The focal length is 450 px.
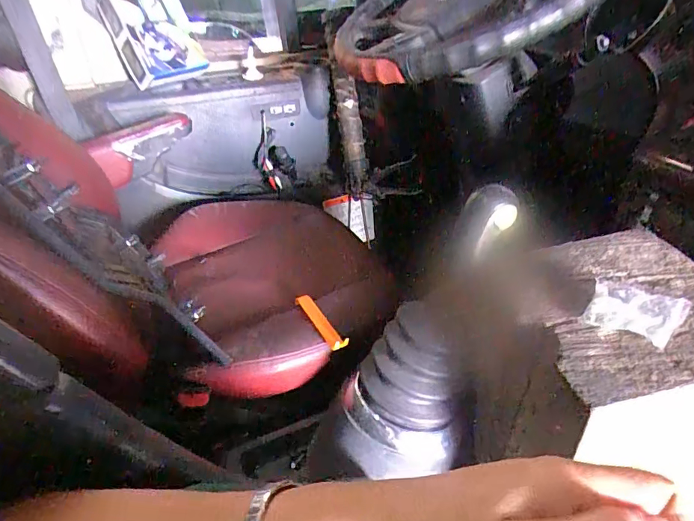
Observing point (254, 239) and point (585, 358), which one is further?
point (254, 239)

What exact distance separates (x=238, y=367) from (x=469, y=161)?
0.731m

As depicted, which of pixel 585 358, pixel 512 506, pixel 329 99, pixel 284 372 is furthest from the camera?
pixel 329 99

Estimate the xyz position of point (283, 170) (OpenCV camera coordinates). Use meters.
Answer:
(-0.172, -0.240, 1.193)

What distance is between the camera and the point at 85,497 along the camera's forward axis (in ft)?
0.840

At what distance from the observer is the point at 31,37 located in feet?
2.796

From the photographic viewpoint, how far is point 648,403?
1.151 ft

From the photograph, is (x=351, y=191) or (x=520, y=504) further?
(x=351, y=191)

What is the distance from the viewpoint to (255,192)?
3.961 feet

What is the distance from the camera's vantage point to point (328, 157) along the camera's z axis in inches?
52.82

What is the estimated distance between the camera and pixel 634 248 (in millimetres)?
483

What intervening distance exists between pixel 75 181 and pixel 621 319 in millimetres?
858

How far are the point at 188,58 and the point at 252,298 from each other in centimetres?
58.8

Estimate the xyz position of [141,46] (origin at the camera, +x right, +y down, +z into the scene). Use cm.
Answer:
(-46.0, -47.9, 99.5)

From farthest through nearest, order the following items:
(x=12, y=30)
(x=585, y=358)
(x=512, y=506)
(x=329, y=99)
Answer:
(x=329, y=99)
(x=12, y=30)
(x=585, y=358)
(x=512, y=506)

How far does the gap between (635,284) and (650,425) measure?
0.434 ft

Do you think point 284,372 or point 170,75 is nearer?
point 284,372

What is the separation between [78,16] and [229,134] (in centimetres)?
42.5

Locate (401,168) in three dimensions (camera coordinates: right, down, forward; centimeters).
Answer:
(13.4, -22.8, 111.9)

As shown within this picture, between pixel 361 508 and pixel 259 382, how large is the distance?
457 mm

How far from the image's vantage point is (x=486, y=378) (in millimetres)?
491

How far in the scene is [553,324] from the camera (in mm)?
408

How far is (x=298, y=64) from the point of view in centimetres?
110.2
